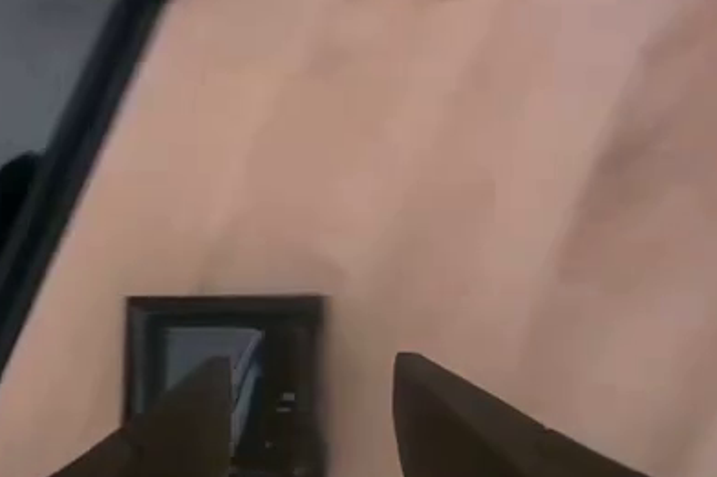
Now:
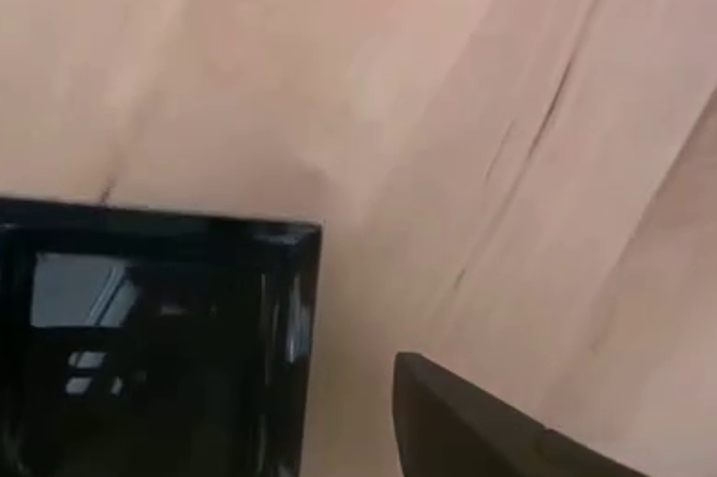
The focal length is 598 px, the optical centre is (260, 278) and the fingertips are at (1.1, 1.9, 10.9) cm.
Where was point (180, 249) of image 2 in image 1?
[247, 316]
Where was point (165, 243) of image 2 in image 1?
[239, 314]
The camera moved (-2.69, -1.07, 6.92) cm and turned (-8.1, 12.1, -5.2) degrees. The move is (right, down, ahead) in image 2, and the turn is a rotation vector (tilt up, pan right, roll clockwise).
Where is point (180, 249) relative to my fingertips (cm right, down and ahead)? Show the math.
In image 1: (247, 316)
Lens distortion: small
Corrected for the turn = (247, 316) rotated by (8.1, -12.1, 5.2) degrees = (118, 224)
Disparity in x = 118 − 180 = -62 px
Pixels from centre = 118 − 260 = -142 px
Depth = (focal length × move right − pixels from centre × move ahead) ÷ disparity = (598 × (-2.69) − (-142) × 6.92) ÷ (-62) = (-1608.62 − (-982.64)) ÷ (-62) = -625.98 ÷ (-62) = 10.1 cm
Right of the camera = (x − centre x) × depth ÷ focal length = (180 − 260) × 10.1 ÷ 598 = -1.4 cm
Down from the camera = (y − centre y) × depth ÷ focal length = (249 − 278) × 10.1 ÷ 598 = -0.5 cm
From the fingertips = (right, down, depth) − fingertips = (-1.4, -0.5, 10.1) − (1.1, 1.9, 10.9) = (-2.5, -2.4, -0.8) cm
Would closing now pinch that exact spot? no
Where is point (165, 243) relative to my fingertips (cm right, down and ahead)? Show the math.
In image 1: (239, 314)
Lens distortion: small
Corrected for the turn = (239, 314) rotated by (8.1, -12.1, 5.2) degrees = (110, 221)
Disparity in x = 110 − 165 = -55 px
Pixels from centre = 110 − 260 = -150 px
Depth = (focal length × move right − pixels from centre × move ahead) ÷ disparity = (598 × (-2.69) − (-150) × 6.92) ÷ (-55) = (-1608.62 − (-1038)) ÷ (-55) = -570.62 ÷ (-55) = 10.4 cm
Right of the camera = (x − centre x) × depth ÷ focal length = (165 − 260) × 10.4 ÷ 598 = -1.7 cm
Down from the camera = (y − centre y) × depth ÷ focal length = (243 − 278) × 10.4 ÷ 598 = -0.6 cm
From the fingertips = (right, down, depth) − fingertips = (-1.7, -0.6, 10.4) − (1.1, 1.9, 10.9) = (-2.8, -2.5, -0.5) cm
Would closing now pinch that exact spot? no
